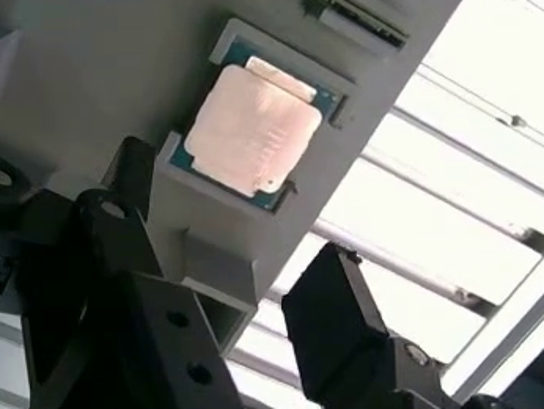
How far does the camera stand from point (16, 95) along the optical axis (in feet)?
0.786

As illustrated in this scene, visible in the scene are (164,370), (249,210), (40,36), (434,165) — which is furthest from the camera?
(434,165)

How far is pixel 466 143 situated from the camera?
27.8 centimetres

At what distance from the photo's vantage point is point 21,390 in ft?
0.995

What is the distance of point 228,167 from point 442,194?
10.0 centimetres

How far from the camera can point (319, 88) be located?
0.243 metres

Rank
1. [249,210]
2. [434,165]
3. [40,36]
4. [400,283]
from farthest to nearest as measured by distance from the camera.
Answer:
[400,283]
[434,165]
[249,210]
[40,36]

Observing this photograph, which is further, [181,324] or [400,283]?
[400,283]

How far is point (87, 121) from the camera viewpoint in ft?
0.810

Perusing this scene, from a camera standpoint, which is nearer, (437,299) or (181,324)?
(181,324)

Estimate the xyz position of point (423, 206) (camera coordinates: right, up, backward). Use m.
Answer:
(0.066, -0.002, -0.287)

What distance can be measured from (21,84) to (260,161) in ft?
0.324

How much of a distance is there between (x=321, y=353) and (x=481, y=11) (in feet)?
0.577

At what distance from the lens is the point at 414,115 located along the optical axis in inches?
10.65

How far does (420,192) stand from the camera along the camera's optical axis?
0.284 metres

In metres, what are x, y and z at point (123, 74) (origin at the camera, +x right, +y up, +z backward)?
(-0.058, 0.051, -0.242)

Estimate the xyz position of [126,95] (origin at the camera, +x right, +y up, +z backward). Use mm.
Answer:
(-58, 43, -245)

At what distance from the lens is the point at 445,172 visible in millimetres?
282

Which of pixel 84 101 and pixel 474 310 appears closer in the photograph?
pixel 84 101

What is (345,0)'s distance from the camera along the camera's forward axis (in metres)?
0.219

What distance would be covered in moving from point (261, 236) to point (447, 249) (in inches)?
3.43

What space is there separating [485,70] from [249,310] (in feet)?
0.444

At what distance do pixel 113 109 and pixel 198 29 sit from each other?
0.046 metres
